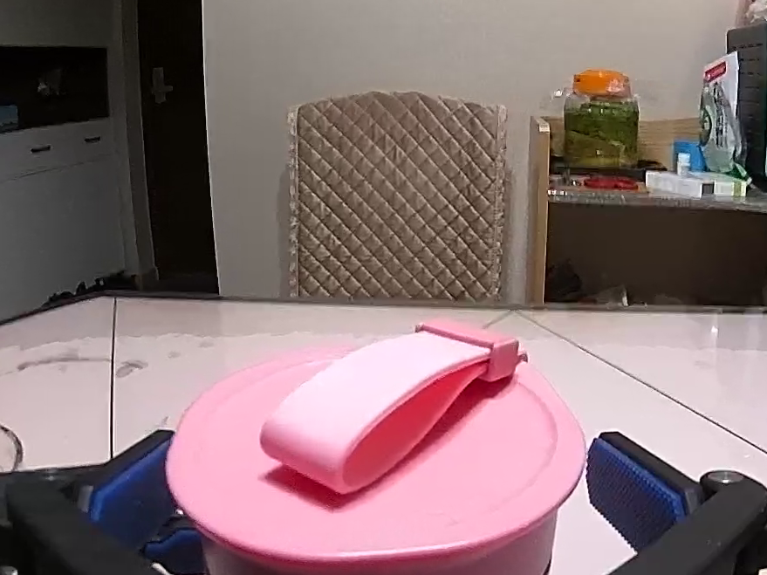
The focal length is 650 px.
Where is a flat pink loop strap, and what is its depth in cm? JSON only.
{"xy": [383, 405], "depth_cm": 11.4}
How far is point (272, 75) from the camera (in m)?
1.370
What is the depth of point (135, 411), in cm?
43.2
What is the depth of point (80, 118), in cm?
277.0
